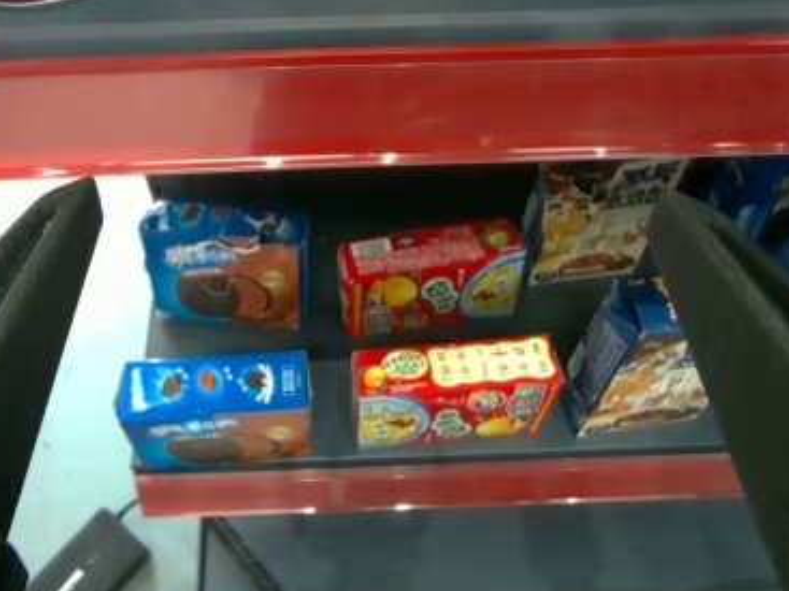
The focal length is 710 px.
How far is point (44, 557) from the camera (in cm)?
99.1
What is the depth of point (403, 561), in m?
0.889
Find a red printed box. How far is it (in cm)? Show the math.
Location: (431, 276)
Opposite edges: (339, 289), (521, 265)
Apparent span = sqrt((521 - 339)^2 + (289 - 265)^2) = 184 px
True span ≈ 15.2 cm
Distance from the camera = focal length * true span / apparent span = 710 * 15.2 / 184 = 58.7 cm
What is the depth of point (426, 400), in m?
0.512
